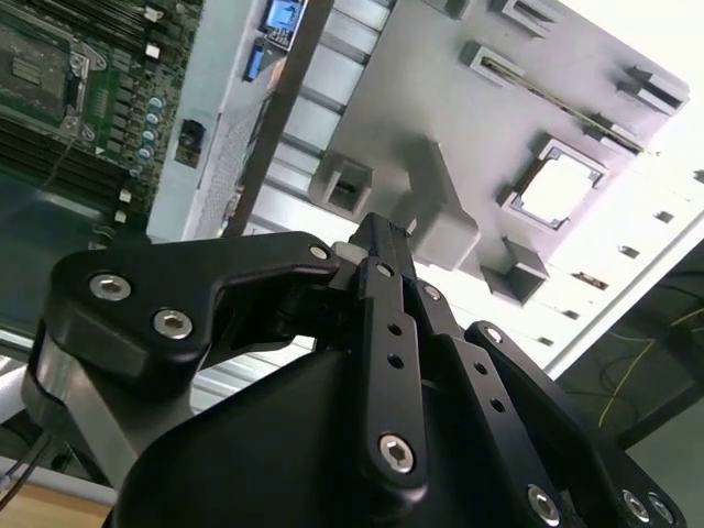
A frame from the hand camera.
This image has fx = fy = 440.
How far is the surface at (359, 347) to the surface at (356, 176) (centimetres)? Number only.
27

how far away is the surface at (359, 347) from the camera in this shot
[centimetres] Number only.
9

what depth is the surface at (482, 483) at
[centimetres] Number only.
7

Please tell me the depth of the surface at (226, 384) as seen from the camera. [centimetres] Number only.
49

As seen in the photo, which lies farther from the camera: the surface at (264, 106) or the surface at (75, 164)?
surface at (75, 164)

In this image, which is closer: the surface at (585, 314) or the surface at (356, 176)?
surface at (356, 176)

